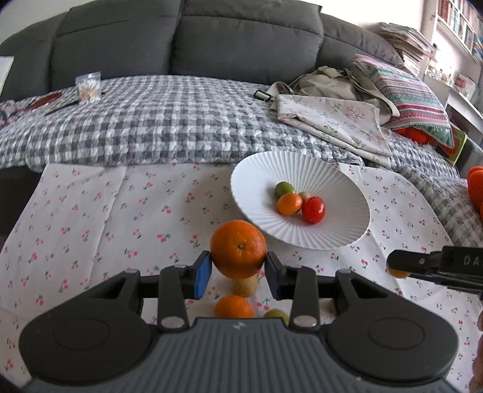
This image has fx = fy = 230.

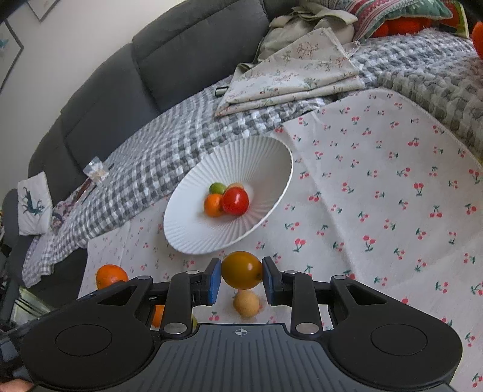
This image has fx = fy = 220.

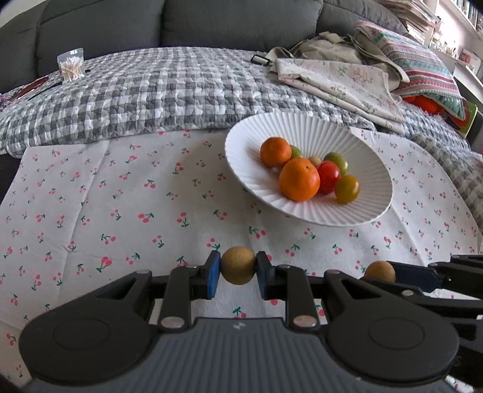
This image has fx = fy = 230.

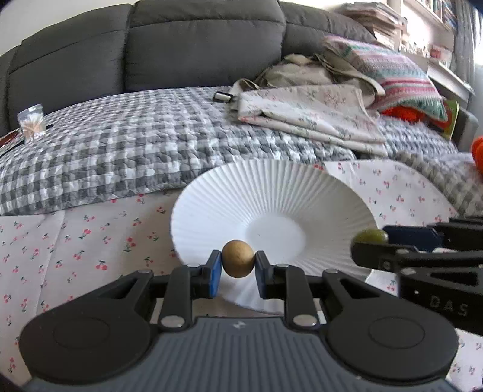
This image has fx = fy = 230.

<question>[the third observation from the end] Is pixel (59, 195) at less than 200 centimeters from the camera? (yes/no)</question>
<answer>Yes.</answer>
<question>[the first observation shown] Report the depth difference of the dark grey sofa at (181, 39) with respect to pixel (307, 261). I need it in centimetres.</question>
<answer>Approximately 41.4 centimeters.</answer>
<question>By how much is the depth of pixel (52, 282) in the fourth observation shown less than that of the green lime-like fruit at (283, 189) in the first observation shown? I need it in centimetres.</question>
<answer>15.4 centimeters.</answer>
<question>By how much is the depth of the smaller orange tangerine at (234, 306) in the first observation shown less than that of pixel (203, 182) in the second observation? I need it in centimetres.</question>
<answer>19.5 centimeters.</answer>
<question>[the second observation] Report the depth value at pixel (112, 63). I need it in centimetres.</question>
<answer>Approximately 76.3 centimeters.</answer>
